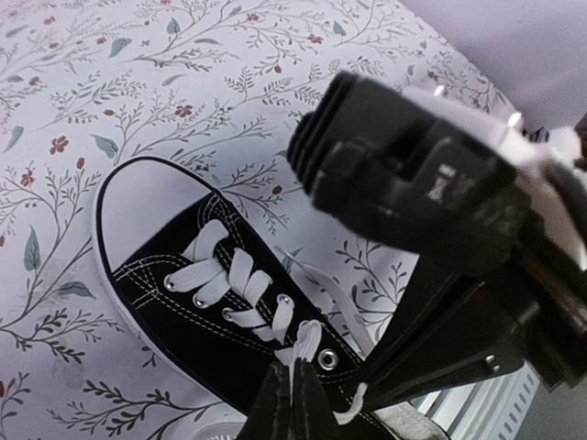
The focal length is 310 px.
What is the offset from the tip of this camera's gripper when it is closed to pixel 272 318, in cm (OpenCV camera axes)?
(-0.9, -0.5, 4.3)

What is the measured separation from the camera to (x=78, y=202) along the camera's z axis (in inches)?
7.08

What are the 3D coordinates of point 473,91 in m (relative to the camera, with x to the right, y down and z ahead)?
(0.260, -0.178, 0.371)

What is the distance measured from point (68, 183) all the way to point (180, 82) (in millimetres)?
124

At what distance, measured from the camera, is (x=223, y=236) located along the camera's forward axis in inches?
5.89

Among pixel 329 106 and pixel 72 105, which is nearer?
pixel 329 106

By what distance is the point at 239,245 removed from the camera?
0.163 meters

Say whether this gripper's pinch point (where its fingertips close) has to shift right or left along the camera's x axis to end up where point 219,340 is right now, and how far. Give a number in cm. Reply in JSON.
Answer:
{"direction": "left", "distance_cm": 3.7}

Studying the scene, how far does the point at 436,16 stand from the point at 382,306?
19.32 inches

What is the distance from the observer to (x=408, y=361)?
0.102m

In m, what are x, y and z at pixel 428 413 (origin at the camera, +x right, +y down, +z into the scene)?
(0.102, 0.147, 0.185)

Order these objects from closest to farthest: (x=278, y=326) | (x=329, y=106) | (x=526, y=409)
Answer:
1. (x=329, y=106)
2. (x=278, y=326)
3. (x=526, y=409)

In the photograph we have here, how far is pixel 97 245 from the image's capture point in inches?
5.76

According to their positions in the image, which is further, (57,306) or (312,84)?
(312,84)

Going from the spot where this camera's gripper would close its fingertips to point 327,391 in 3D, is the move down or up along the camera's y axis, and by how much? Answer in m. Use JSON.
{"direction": "down", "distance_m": 0.026}

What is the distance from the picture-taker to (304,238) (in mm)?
214

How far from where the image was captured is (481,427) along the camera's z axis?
0.186m

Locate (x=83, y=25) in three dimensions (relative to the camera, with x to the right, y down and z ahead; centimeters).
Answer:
(-22.3, -20.4, 24.1)

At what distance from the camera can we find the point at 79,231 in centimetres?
17.3

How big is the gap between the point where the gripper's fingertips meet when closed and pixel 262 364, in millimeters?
64

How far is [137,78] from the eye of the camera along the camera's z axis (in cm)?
23.0

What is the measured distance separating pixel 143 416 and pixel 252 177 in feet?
0.574

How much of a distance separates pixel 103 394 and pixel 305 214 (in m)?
0.180

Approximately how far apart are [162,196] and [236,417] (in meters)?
0.134

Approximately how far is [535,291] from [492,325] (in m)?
0.018

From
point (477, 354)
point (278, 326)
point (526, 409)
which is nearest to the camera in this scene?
point (477, 354)

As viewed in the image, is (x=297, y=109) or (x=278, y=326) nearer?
(x=278, y=326)
